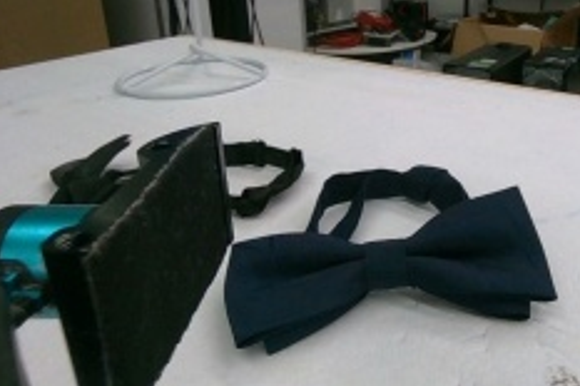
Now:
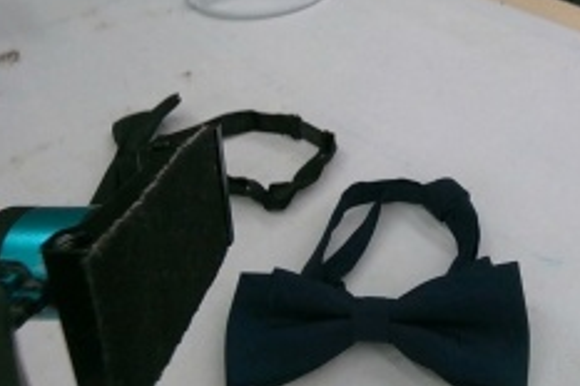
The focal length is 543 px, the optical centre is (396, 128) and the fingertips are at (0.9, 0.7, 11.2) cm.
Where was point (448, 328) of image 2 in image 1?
[465, 256]
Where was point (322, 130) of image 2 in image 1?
[288, 150]
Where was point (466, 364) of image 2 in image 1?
[492, 282]
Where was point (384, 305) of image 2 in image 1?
[396, 242]
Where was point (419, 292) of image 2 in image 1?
[430, 226]
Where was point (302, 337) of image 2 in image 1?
[313, 282]
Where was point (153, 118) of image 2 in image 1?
[101, 155]
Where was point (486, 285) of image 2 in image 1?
[494, 209]
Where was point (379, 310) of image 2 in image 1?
[393, 246]
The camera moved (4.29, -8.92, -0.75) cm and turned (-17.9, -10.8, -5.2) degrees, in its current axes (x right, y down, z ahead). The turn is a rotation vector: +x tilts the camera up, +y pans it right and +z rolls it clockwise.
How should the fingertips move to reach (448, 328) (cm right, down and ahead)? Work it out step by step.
In image 1: (465, 256)
Lens distortion: small
With the camera's turn undone = (465, 256) rotated by (17.9, 10.8, 5.2) degrees = (566, 96)
Disparity in y = 96 - 328 = -232 px
Pixels from centre = 96 - 128 = -32 px
Depth = (focal length · move down - pixels from centre · move ahead) / disparity = (543 · (-8.92) - (-32) · (-0.75)) / (-232) = (-4843.56 - 24) / (-232) = -4867.56 / (-232) = 21.0 cm
Right of the camera = (x - centre x) · depth / focal length = (448 - 396) · 21.0 / 543 = 2.0 cm
Down from the camera = (y - centre y) · depth / focal length = (328 - 128) · 21.0 / 543 = 7.7 cm
Offset = (right, down, depth) - fingertips = (2.0, 7.7, 21.0) - (0.9, 0.7, 11.2) = (1.1, 7.0, 9.8) cm
Between the fingers? no
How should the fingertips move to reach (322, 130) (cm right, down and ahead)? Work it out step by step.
In image 1: (288, 150)
Lens distortion: small
With the camera's turn undone = (288, 150) rotated by (17.9, 10.8, 5.2) degrees = (397, -28)
Disparity in y = -28 - 130 = -158 px
Pixels from centre = -28 - 128 = -156 px
Depth = (focal length · move down - pixels from centre · move ahead) / disparity = (543 · (-8.92) - (-156) · (-0.75)) / (-158) = (-4843.56 - 117) / (-158) = -4960.56 / (-158) = 31.4 cm
Right of the camera = (x - centre x) · depth / focal length = (322 - 396) · 31.4 / 543 = -4.3 cm
Down from the camera = (y - centre y) · depth / focal length = (130 - 128) · 31.4 / 543 = 0.1 cm
Offset = (right, down, depth) - fingertips = (-4.3, 0.1, 31.4) - (0.9, 0.7, 11.2) = (-5.2, -0.6, 20.2) cm
Between the fingers? no
